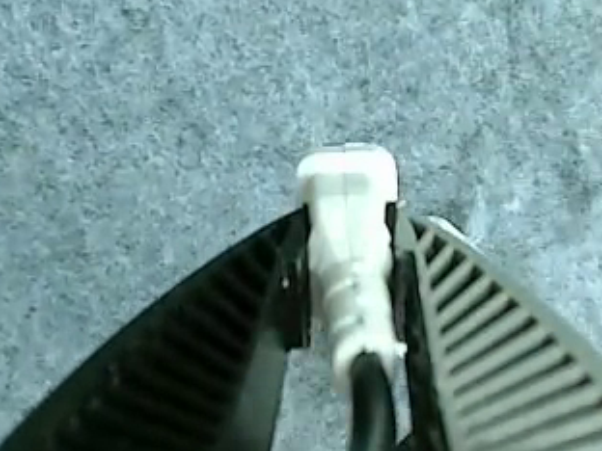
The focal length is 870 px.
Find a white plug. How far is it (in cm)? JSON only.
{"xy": [348, 272], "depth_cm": 12.5}
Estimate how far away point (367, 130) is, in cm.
19.8
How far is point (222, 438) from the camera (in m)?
0.090
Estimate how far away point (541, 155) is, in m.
0.205
